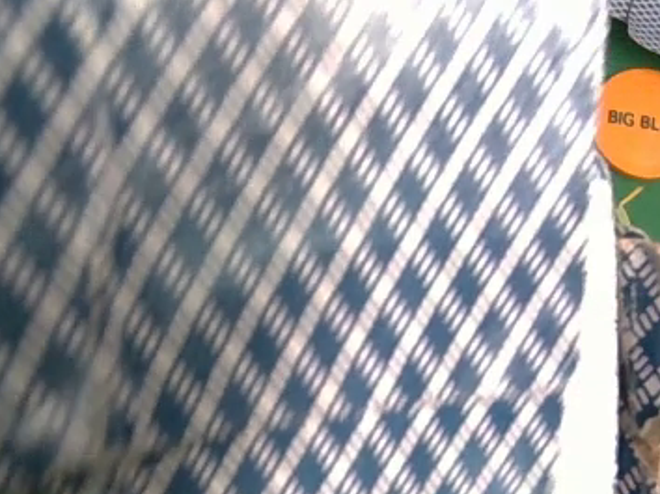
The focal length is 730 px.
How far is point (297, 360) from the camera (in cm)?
4.8
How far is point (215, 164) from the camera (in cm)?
4.4
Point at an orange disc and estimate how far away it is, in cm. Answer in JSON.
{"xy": [651, 122], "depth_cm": 30.7}
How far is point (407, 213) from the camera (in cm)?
4.8
